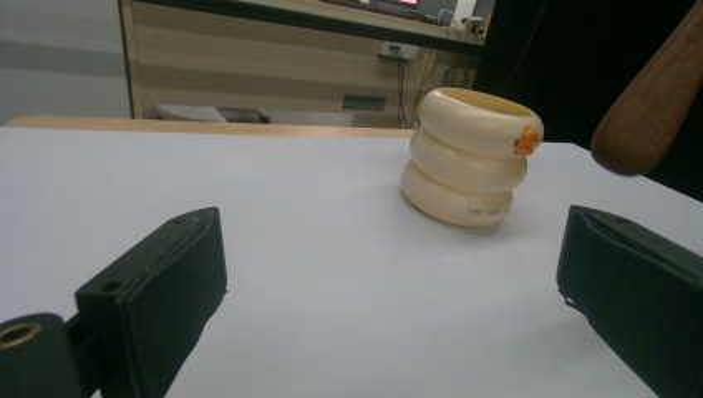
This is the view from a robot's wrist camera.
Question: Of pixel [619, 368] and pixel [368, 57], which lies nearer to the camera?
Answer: It looks like pixel [619, 368] is nearer.

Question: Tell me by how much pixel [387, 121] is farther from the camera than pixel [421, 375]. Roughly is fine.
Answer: Around 155 cm deeper.

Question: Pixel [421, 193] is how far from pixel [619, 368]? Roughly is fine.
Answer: The distance is about 17 cm.

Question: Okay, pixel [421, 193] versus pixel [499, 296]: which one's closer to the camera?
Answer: Pixel [499, 296], by the look of it.

